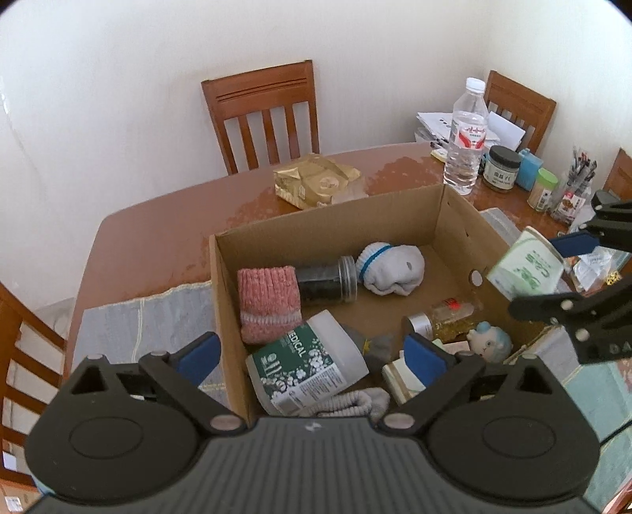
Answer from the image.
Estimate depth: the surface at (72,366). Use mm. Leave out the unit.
292

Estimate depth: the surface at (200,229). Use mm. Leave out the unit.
464

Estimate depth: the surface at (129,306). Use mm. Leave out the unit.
360

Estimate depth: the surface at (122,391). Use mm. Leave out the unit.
65

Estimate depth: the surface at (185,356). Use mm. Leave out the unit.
106

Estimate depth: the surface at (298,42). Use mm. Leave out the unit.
797

